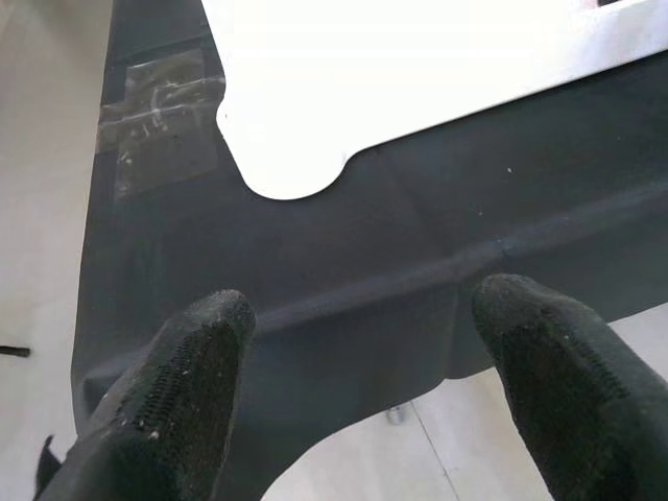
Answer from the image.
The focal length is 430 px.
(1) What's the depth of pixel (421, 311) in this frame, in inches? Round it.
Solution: 8
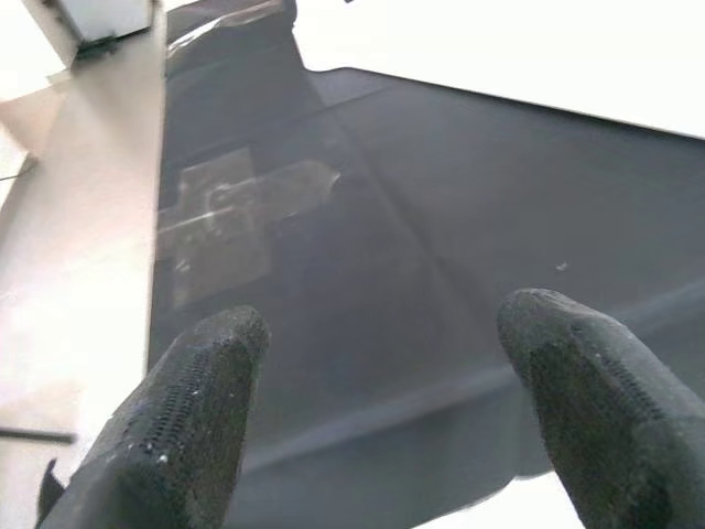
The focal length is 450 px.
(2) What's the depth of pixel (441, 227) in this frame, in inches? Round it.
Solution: 11
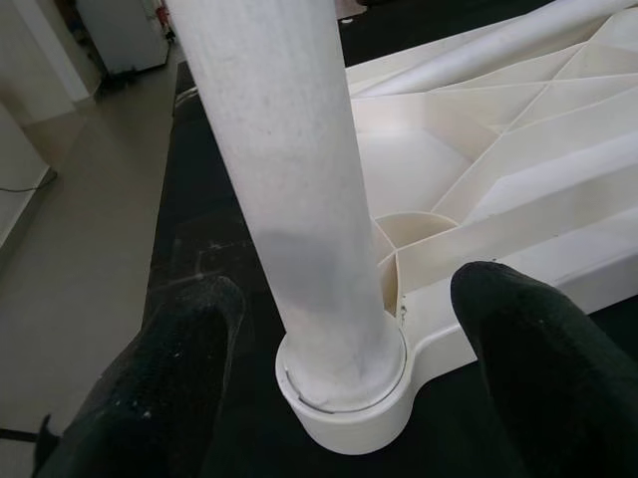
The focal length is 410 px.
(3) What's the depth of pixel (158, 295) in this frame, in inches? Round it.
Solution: 12
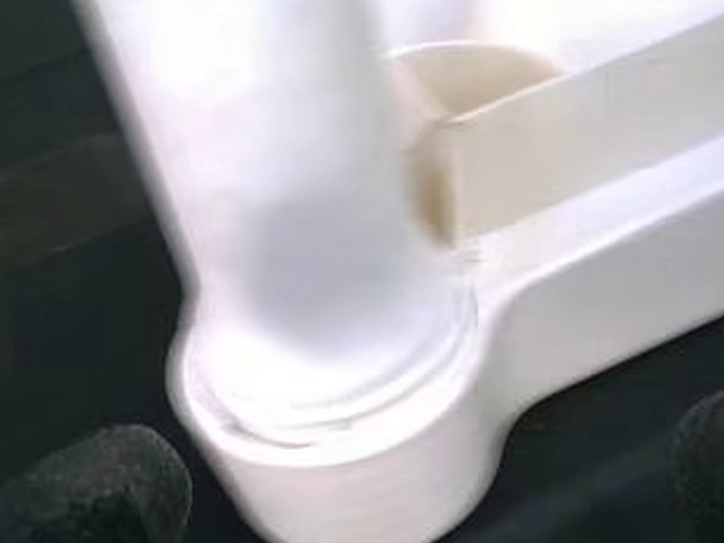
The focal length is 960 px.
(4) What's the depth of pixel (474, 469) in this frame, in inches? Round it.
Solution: 8
